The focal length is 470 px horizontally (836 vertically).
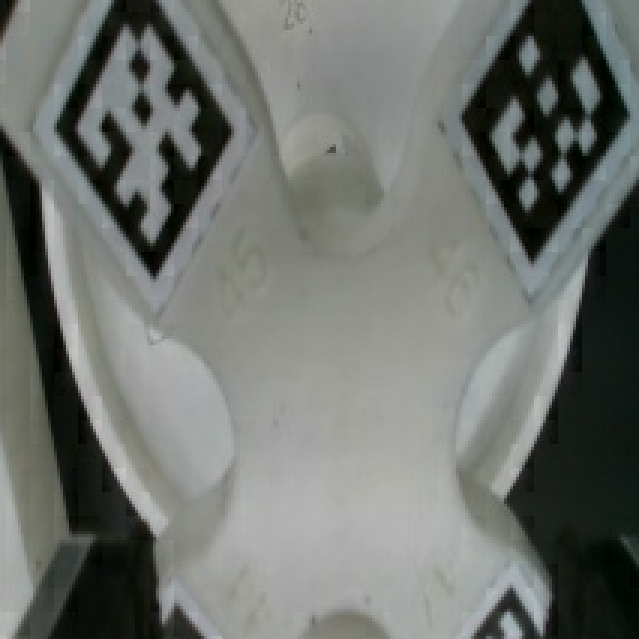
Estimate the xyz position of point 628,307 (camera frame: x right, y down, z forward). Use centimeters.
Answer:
(13.4, -0.3, 20.5)

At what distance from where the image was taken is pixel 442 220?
7.7 cm

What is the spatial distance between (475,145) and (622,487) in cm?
19.8

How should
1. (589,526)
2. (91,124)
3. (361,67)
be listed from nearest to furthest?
(91,124) < (361,67) < (589,526)

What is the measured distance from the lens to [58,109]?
0.07 m

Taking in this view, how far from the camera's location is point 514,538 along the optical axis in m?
0.09

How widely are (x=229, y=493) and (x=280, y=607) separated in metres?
0.02

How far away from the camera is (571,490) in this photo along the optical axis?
0.22 m

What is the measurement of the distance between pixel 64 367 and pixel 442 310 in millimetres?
175

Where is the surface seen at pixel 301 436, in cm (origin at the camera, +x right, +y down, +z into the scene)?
(-0.3, 1.2, 8.4)

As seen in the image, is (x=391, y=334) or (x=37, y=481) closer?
(x=391, y=334)

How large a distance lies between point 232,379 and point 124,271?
2.0 cm

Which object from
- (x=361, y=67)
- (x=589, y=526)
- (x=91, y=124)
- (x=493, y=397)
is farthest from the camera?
(x=589, y=526)

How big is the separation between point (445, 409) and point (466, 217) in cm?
2.0

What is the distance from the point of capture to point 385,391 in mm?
83

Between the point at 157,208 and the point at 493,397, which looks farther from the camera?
the point at 493,397

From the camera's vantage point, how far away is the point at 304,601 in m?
0.09

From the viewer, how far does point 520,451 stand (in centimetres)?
19.5

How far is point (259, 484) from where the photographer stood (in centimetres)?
8.6

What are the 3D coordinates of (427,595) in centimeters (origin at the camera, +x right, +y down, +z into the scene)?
(2.1, 3.0, 9.1)

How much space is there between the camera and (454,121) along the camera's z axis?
0.243 feet

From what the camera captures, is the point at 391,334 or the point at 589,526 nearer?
the point at 391,334

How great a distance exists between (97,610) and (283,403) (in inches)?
1.29
